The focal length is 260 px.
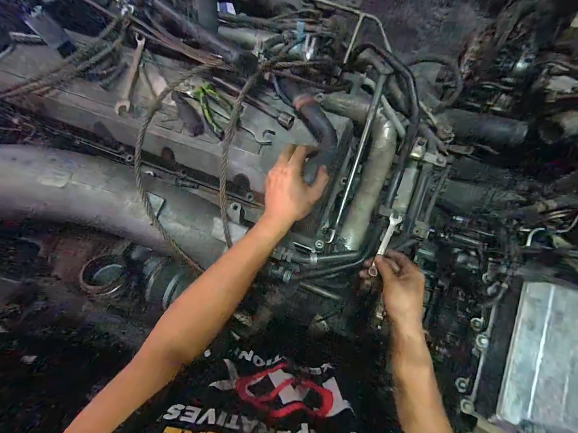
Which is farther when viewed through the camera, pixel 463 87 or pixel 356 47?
pixel 463 87

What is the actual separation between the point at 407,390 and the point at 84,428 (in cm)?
38.3

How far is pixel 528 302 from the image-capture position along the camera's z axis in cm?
46.1

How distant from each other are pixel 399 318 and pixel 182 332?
0.309 m

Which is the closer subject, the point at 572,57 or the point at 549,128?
the point at 572,57

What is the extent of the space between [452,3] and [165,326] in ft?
5.544

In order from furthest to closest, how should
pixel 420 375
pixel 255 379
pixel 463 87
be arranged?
pixel 463 87 > pixel 420 375 > pixel 255 379

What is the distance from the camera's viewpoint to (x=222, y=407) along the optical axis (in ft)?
0.811

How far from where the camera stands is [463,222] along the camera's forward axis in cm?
84.4

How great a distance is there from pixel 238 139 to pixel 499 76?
1239 millimetres

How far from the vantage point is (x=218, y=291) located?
14.40 inches

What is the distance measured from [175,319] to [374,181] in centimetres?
42.1

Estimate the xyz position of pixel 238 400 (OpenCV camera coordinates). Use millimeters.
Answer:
(-51, 189, 265)

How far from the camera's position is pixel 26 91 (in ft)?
1.846

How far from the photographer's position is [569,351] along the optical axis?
421 millimetres

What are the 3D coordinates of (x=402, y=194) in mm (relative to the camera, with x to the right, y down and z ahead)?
(242, -47, 550)

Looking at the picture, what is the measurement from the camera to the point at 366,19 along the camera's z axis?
1.867ft

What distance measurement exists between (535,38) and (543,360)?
1132mm

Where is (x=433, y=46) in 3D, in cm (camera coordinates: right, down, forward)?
(73.8, -86.7, 131.4)

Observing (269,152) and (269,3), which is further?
(269,3)

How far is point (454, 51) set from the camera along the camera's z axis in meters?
1.243

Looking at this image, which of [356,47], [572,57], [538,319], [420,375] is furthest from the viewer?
[572,57]

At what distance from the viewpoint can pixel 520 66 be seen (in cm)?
100.4
